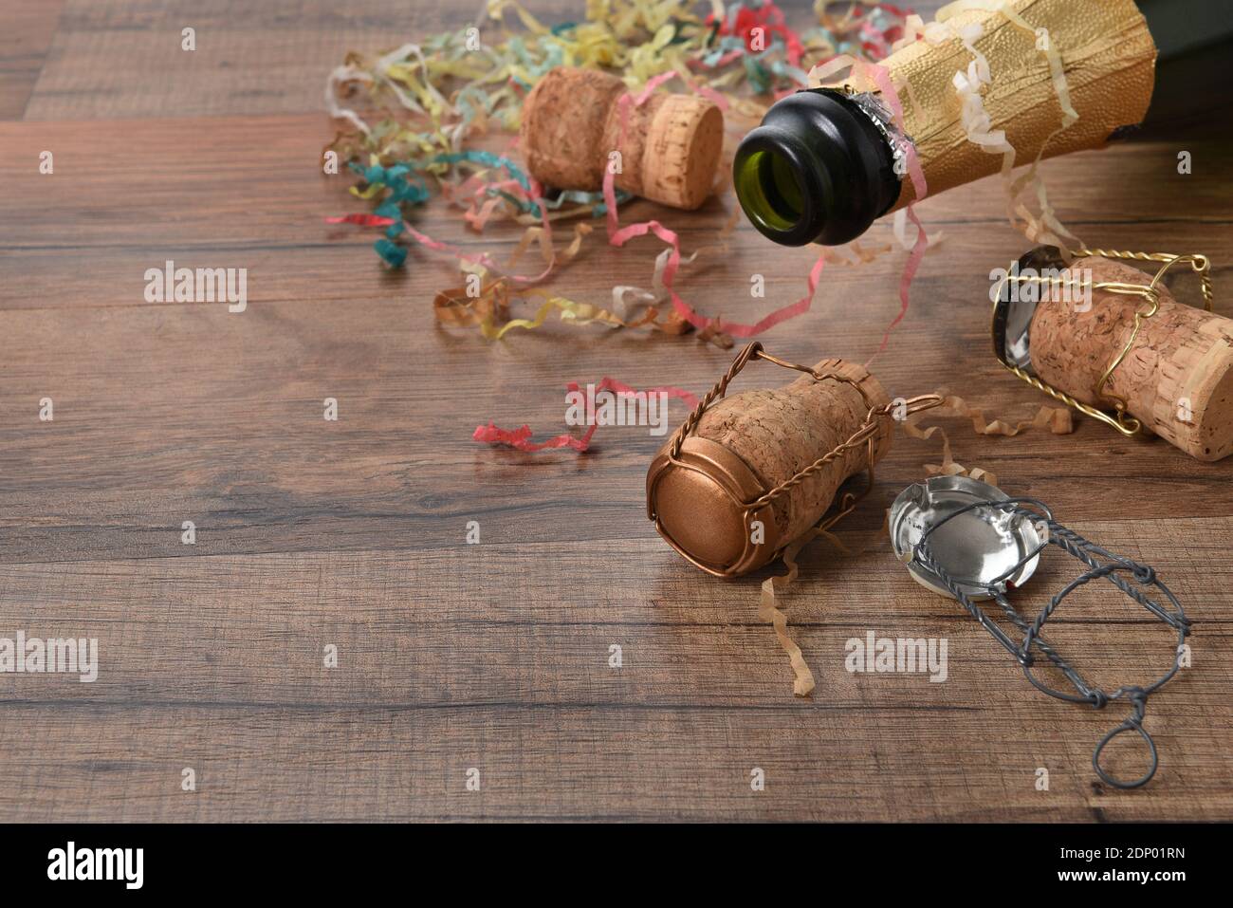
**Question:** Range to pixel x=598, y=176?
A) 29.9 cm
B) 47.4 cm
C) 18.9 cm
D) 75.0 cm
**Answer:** B

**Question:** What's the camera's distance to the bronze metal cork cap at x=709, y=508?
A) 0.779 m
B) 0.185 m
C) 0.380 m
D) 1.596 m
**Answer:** C

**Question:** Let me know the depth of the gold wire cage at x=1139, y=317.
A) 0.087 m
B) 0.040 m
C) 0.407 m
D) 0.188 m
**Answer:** C

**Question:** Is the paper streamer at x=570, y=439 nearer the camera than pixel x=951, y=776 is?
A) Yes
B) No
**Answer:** B

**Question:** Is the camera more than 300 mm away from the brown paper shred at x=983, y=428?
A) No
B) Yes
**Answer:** B

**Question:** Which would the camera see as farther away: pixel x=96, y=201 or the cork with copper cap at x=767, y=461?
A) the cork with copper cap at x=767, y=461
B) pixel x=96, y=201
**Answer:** B

